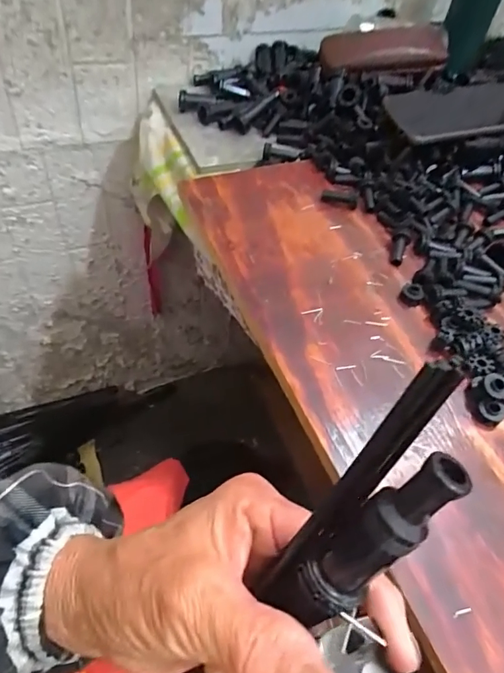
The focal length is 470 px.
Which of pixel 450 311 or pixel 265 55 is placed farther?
pixel 265 55

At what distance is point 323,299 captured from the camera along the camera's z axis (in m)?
0.40

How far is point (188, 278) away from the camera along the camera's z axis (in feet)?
3.14

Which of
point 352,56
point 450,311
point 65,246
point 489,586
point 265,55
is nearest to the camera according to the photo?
point 489,586

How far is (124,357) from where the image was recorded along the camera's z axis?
1106mm

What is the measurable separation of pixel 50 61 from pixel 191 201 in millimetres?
278

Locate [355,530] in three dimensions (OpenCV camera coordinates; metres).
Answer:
(0.032, 0.059, 0.143)

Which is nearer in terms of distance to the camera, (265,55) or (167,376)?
(265,55)

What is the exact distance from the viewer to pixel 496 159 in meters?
0.53

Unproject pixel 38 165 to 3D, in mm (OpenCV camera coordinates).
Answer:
(-299, -239, 653)

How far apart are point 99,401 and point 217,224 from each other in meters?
0.88

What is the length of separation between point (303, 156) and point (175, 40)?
24.4cm

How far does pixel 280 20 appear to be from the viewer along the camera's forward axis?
62.6cm

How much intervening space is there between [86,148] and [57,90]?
0.289 ft

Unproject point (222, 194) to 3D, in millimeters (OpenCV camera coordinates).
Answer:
(-29, -142, 466)

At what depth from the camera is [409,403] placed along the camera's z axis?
0.425 ft

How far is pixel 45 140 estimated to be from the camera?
63.5 cm

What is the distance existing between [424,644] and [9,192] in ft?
2.33

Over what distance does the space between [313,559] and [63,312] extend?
0.85 m

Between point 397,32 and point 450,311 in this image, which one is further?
point 397,32

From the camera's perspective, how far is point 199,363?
126.1cm

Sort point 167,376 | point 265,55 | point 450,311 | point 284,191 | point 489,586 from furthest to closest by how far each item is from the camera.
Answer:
1. point 167,376
2. point 265,55
3. point 284,191
4. point 450,311
5. point 489,586

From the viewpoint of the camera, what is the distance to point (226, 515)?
7.37 inches
